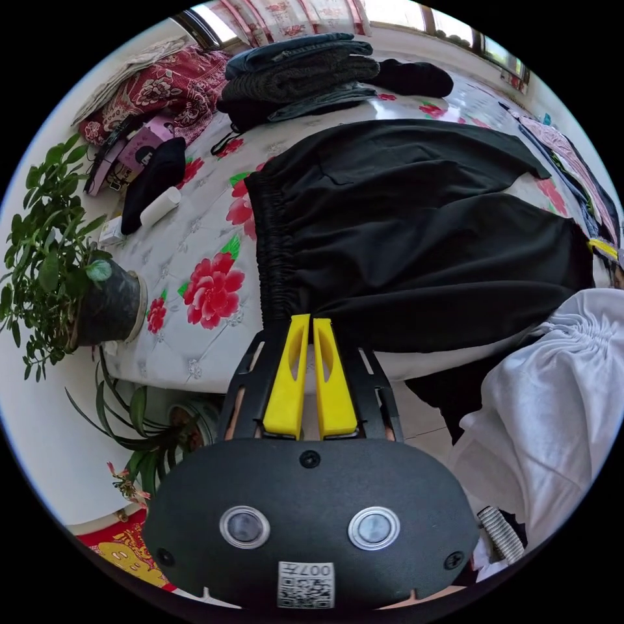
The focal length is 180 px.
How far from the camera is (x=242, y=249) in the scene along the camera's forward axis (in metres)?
0.305

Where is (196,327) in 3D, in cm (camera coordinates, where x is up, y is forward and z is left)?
(-2.1, 30.4, 22.0)

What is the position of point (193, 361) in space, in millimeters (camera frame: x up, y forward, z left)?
(-84, 297, 228)

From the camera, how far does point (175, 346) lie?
1.029 ft

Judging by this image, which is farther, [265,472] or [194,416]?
[194,416]

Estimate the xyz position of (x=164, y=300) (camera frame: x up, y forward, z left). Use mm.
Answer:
(38, 344, 351)

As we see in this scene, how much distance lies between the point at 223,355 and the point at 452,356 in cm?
35.9

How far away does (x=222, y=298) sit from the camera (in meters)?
0.299

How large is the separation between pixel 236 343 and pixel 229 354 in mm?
24

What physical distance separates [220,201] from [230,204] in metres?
0.042

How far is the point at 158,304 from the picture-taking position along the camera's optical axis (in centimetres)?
34.9

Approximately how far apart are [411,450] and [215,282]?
14.11 inches

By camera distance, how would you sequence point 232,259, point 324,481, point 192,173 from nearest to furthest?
point 324,481 → point 232,259 → point 192,173

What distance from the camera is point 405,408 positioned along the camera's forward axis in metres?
1.032

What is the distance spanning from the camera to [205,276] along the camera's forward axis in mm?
320

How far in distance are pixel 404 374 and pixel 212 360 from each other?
0.313 meters

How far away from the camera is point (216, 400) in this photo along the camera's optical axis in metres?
0.836

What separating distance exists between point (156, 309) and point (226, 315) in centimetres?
24.6

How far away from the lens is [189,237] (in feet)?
1.136

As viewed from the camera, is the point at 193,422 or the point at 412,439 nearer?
the point at 193,422

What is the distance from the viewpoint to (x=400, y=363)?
23.6cm

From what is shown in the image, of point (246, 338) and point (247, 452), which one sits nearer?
point (247, 452)

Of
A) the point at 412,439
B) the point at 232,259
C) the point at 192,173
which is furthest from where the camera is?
the point at 412,439
